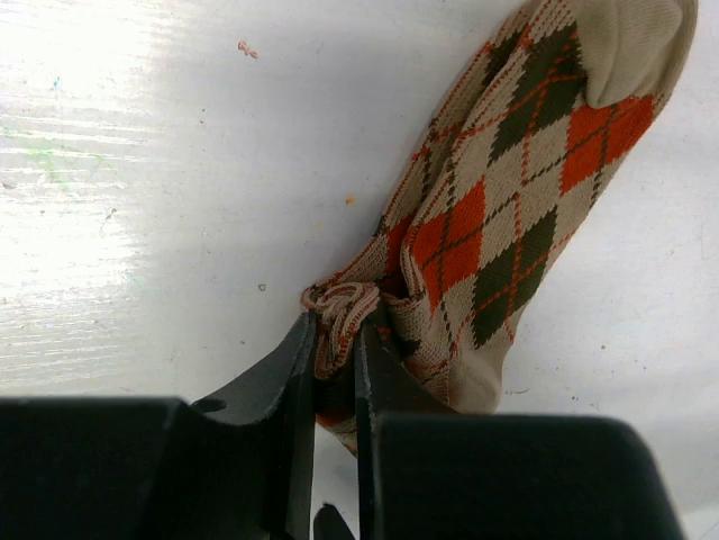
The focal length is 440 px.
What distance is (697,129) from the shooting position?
18.7cm

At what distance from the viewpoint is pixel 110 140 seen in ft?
0.410

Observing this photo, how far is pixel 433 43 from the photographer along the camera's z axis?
5.55 inches

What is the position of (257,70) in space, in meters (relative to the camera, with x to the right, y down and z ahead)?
(-0.030, -0.060, 0.129)

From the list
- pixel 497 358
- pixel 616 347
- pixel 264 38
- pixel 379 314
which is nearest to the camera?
pixel 264 38

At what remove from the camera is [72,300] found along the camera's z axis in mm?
139

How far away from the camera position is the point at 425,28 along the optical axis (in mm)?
139

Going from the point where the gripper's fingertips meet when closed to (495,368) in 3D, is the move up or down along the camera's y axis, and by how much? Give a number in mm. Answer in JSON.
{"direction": "down", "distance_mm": 24}

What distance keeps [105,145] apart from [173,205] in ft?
0.080

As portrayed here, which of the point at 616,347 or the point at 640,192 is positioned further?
the point at 616,347

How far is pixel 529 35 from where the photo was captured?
0.437 ft

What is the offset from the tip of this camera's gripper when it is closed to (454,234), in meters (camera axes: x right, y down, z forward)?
(0.041, -0.032, 0.010)

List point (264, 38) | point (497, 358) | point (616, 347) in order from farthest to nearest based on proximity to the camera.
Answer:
point (616, 347) > point (497, 358) > point (264, 38)

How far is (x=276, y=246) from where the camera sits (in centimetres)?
15.2

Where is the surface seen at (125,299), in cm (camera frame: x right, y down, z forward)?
(-7.6, 0.9, 14.4)

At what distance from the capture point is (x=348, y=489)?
0.685ft

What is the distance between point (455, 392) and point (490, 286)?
0.145 feet

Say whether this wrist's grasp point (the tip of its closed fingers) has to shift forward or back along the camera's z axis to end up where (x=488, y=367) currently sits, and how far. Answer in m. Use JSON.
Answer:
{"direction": "forward", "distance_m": 0.038}

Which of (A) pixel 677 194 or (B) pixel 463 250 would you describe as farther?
(A) pixel 677 194

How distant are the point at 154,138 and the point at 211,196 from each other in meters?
0.023

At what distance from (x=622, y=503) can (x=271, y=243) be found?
0.133m

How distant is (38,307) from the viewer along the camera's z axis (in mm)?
137

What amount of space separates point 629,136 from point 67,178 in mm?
192

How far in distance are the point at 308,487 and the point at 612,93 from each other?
0.519ft

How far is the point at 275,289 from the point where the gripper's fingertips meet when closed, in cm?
2.8

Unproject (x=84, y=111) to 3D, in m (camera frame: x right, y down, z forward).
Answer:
(-0.076, -0.045, 0.121)

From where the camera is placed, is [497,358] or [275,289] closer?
[275,289]
